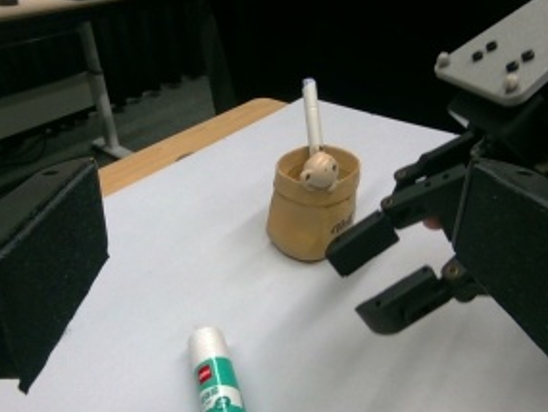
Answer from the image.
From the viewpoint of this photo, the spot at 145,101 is 100.6 inches away.
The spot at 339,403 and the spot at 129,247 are 9.3 inches apart.
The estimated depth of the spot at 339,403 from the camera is 10.5 inches.
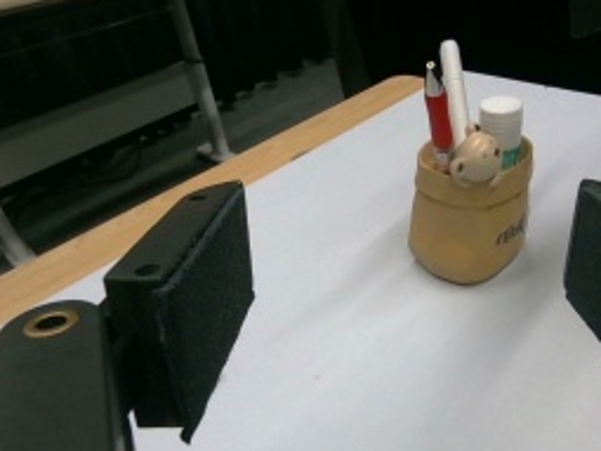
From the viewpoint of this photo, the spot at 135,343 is 3.0 inches away.
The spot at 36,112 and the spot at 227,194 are 84.3 inches apart.
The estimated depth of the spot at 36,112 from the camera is 78.6 inches.
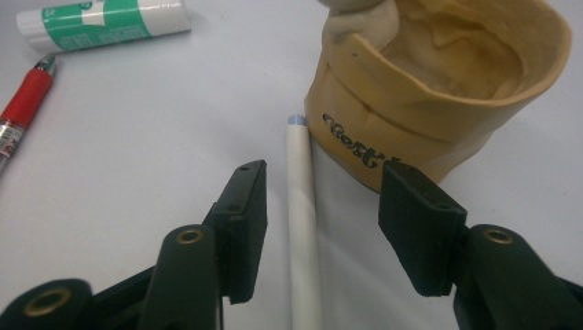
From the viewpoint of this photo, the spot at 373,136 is 4.5 inches away.
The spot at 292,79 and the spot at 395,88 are 4.2 inches apart.
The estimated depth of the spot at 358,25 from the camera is 3.6 inches.
